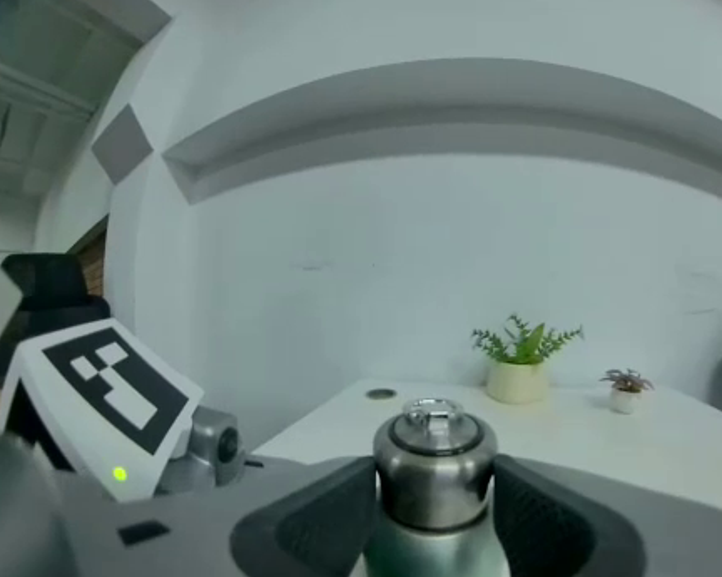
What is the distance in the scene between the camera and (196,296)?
88.1 cm

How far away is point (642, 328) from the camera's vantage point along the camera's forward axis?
36.5cm

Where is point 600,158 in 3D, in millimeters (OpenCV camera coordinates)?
(571, -371, 436)

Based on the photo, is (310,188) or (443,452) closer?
(443,452)

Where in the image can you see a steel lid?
(432, 470)

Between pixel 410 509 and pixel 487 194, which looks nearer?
pixel 410 509

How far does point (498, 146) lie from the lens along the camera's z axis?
53.8 centimetres

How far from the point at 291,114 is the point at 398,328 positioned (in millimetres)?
667

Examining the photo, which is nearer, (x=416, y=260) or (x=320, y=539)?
(x=320, y=539)

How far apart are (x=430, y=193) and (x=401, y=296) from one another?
262 millimetres

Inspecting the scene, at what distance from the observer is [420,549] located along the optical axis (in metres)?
0.076

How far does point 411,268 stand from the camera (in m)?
0.595

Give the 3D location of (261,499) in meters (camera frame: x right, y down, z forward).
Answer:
(-0.035, 0.061, 0.062)

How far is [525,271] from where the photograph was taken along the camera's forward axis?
0.495 meters

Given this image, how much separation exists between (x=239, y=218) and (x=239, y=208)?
0.034 m

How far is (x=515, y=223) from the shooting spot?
511mm

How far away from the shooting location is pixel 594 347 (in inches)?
16.34

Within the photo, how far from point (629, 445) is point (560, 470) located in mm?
337
